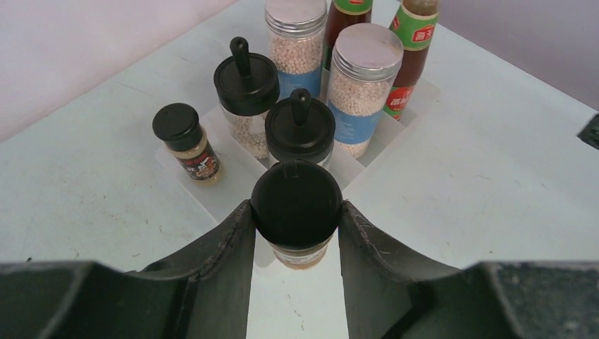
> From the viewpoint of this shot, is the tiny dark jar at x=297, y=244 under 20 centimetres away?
yes
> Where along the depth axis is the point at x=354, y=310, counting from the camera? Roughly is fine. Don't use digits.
eleven centimetres
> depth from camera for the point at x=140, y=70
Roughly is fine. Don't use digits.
forty-four centimetres
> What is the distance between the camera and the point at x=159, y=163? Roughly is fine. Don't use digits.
thirty-seven centimetres
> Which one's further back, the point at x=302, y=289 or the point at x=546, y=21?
the point at x=546, y=21
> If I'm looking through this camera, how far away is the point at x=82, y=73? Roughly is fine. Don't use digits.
forty-one centimetres
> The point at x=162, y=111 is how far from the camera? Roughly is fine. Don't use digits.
twenty-seven centimetres
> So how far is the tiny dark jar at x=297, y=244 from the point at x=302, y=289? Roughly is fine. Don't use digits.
twenty centimetres
